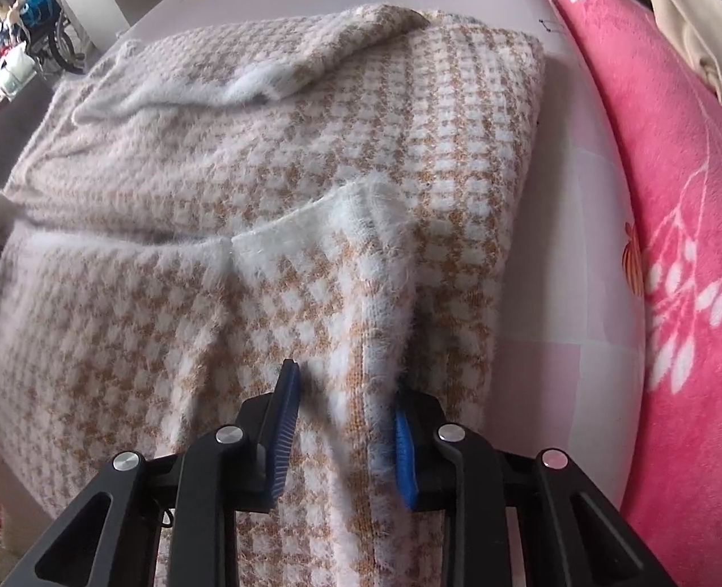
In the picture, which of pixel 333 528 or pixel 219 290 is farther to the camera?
pixel 219 290

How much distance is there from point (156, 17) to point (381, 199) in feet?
1.753

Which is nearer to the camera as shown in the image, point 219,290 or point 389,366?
point 389,366

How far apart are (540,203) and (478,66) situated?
0.271 feet

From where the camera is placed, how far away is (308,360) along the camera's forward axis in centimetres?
11.7

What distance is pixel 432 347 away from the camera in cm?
11.6

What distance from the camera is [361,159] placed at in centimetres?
13.8

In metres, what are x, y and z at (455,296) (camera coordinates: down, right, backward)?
(0.001, 0.033, -0.119)

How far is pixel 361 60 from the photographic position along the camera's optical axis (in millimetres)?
164

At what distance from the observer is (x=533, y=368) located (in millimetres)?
120

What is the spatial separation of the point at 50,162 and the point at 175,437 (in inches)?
9.55

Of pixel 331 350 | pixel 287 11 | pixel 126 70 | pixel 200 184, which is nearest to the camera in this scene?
pixel 331 350

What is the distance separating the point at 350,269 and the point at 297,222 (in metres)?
0.029

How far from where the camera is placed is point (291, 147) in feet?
0.467

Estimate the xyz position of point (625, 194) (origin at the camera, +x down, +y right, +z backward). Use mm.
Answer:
(-51, 143, -142)

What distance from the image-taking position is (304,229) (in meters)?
0.119

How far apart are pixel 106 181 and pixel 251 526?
0.186 metres

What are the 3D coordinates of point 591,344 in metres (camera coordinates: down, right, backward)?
(0.021, 0.095, -0.119)

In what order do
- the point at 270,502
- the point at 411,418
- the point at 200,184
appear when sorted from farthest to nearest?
1. the point at 200,184
2. the point at 411,418
3. the point at 270,502

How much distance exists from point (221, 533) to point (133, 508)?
0.073ft

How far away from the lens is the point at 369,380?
0.321ft

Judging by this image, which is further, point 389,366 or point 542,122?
point 542,122

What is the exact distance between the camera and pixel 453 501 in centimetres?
6.7
